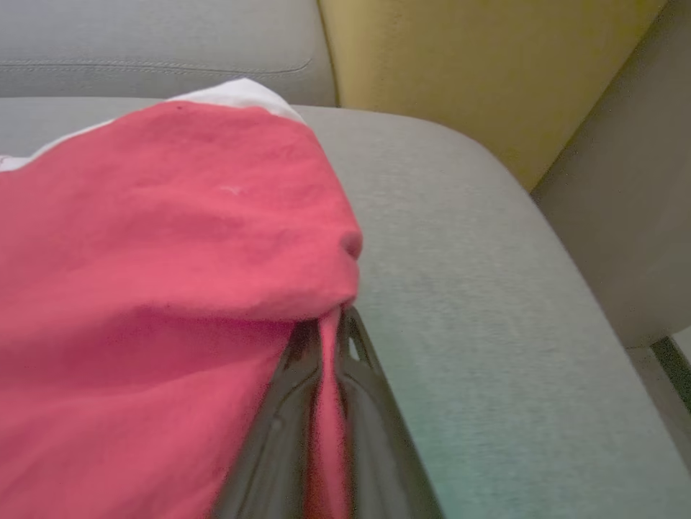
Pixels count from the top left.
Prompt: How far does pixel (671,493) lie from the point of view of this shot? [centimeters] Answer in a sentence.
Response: From where the picture was taken, pixel (671,493) is about 16.2 cm away.

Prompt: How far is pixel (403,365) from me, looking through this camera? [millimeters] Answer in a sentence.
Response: The range from the camera to pixel (403,365) is 172 mm.

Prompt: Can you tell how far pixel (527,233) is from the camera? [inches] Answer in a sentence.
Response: Relative to the camera, pixel (527,233) sits at a depth of 10.8 in.

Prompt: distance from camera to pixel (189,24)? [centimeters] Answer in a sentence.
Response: The range from the camera to pixel (189,24) is 45.0 cm.

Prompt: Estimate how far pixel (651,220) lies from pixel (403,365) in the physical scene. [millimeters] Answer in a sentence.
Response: Going straight from pixel (403,365) to pixel (651,220) covers 404 mm.

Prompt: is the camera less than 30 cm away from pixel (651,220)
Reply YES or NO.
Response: NO.

